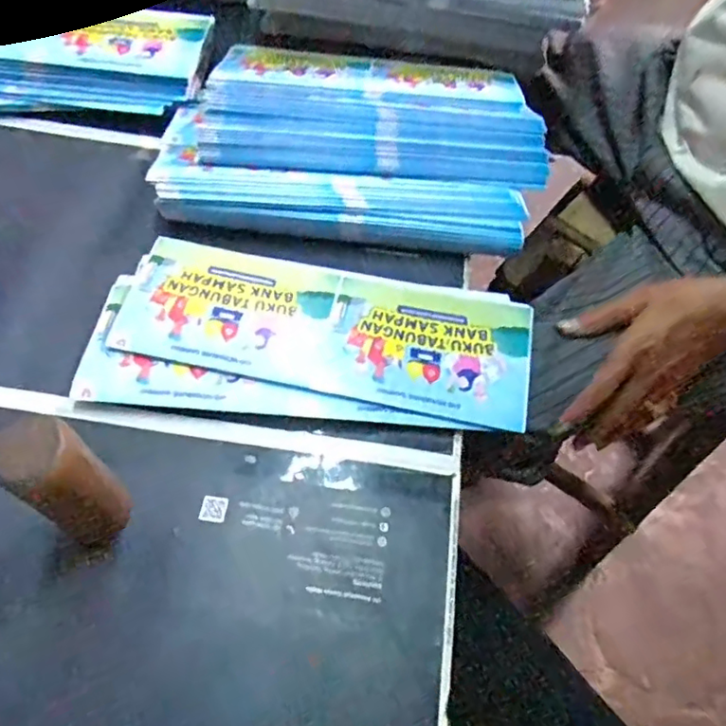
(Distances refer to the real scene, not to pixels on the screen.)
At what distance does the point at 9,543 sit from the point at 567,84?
2.485 feet

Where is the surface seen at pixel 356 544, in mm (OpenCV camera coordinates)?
(-4, 117, 380)

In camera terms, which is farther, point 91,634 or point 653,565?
point 653,565

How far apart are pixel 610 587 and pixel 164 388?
1039 mm

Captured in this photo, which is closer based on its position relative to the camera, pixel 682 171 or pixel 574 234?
pixel 682 171

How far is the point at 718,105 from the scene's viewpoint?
1.822 ft

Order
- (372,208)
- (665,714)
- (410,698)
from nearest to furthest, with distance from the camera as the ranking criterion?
(410,698)
(372,208)
(665,714)

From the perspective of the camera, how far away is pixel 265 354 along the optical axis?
43.3 centimetres

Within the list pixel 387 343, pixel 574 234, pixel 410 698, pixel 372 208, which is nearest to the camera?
pixel 410 698

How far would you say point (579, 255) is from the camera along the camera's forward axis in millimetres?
717

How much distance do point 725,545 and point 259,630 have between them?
3.896ft

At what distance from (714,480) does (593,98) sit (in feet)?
3.096

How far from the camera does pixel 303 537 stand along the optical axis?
38.1 centimetres

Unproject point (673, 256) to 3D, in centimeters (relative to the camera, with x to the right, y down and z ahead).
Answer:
(31.3, -10.7, 59.4)

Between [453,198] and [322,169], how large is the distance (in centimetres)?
11.6

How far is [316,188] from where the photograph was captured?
1.651ft

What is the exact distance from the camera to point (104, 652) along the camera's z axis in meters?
0.354

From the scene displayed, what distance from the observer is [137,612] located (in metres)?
0.362

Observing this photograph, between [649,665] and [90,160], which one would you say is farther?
[649,665]

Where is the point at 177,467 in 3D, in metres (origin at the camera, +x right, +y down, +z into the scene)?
(-0.124, 0.070, 0.395)

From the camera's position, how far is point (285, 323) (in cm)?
45.0

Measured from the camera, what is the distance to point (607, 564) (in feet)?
3.778

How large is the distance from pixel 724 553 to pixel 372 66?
1159mm
